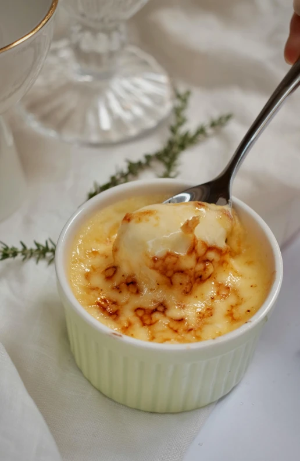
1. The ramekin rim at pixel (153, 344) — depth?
12.3 inches.
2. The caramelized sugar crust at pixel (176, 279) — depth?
13.3 inches.
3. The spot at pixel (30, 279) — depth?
15.2 inches.
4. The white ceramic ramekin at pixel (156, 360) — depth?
12.5 inches.
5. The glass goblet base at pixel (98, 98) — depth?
18.9 inches.
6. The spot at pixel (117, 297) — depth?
13.3 inches.
